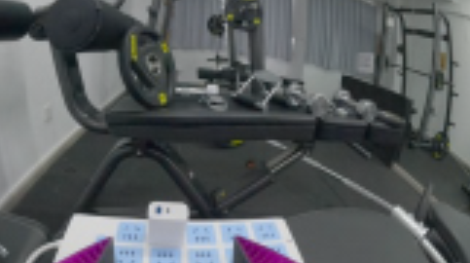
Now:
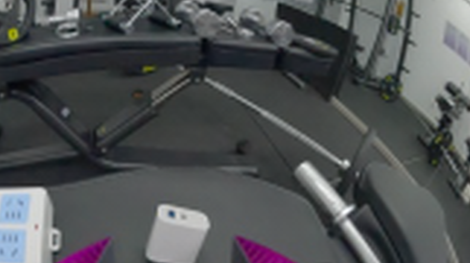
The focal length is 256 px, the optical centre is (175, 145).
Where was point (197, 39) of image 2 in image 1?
[313, 118]
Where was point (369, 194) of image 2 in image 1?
[435, 222]
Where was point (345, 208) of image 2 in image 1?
[422, 231]
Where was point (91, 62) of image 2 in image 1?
[239, 133]
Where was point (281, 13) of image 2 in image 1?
[345, 85]
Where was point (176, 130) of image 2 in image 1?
[269, 198]
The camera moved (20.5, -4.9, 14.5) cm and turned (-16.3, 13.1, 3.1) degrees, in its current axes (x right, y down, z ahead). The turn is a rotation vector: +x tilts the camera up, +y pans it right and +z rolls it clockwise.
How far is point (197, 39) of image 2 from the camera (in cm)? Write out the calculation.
Match in image 1: (313, 118)
Lens distortion: too large to triangulate
Depth by eye: about 60.9 cm
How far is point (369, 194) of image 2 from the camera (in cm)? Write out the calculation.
Match in image 1: (435, 222)
Lens distortion: too large to triangulate
Depth by eye: about 36.3 cm
